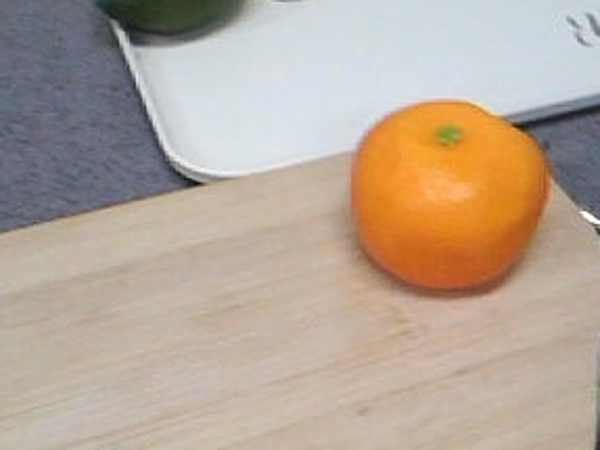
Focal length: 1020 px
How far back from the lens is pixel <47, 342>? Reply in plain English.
Pixel <47, 342> sits about 372 millimeters away.

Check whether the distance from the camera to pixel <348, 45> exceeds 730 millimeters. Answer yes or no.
no

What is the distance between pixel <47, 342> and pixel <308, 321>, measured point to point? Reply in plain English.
Close to 94 millimeters.

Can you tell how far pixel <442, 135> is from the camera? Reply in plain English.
The depth is 372 millimeters.

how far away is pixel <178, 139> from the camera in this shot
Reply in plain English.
The depth is 477 millimeters.

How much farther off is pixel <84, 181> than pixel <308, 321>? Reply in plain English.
Estimated 81 millimeters.

